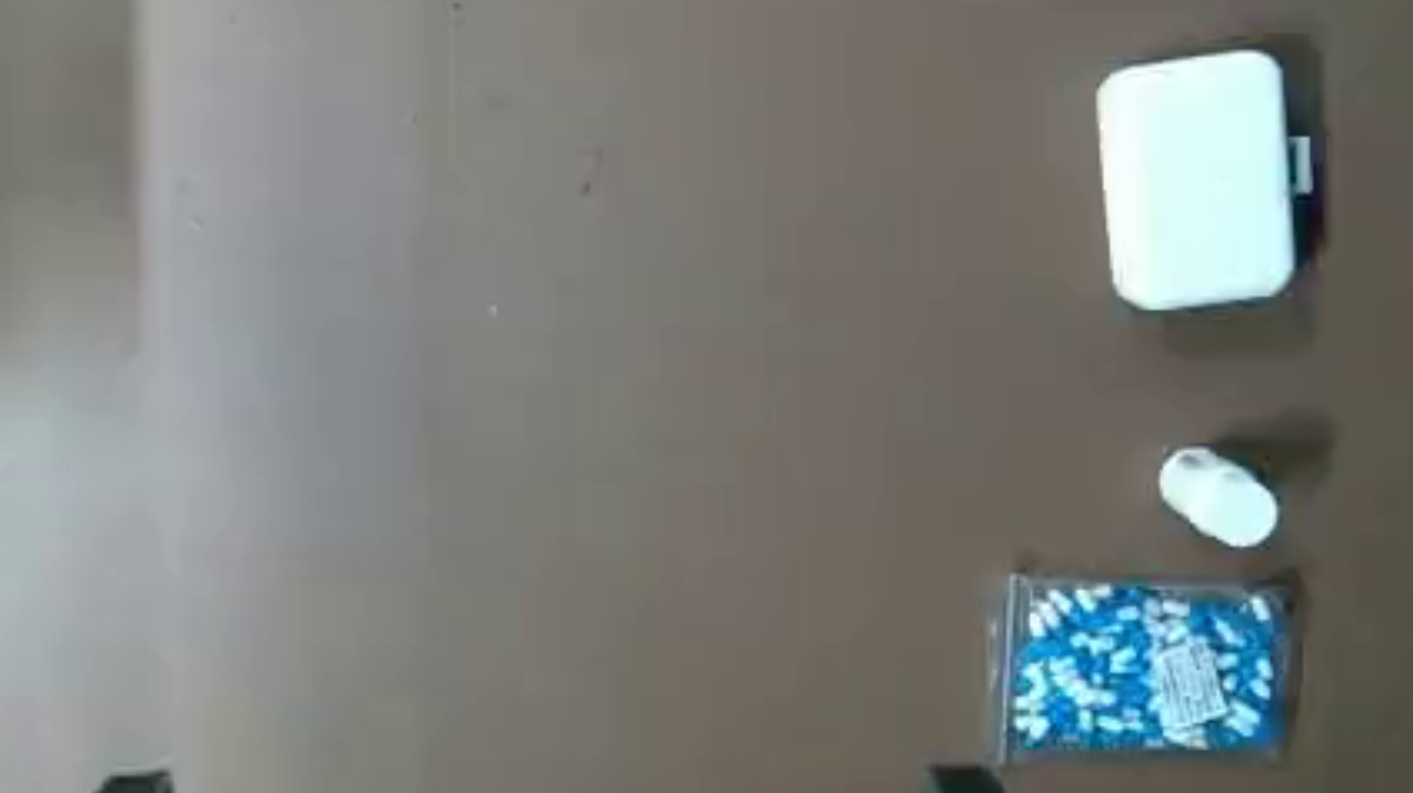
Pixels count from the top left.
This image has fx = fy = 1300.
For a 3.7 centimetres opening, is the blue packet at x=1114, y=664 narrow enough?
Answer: No
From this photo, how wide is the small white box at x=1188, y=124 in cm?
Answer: 7.7 centimetres
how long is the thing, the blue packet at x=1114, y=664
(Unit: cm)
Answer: 14.2 centimetres
